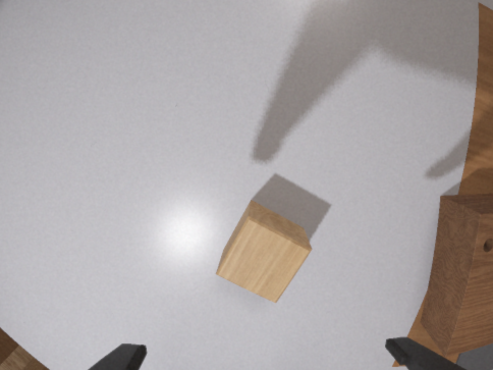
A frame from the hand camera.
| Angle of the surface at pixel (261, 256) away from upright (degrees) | 90 degrees |
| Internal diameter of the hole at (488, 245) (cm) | 1.0cm |
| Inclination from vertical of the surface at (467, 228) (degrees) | 0 degrees |
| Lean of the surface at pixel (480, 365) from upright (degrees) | 90 degrees |
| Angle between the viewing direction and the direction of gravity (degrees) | 11 degrees |
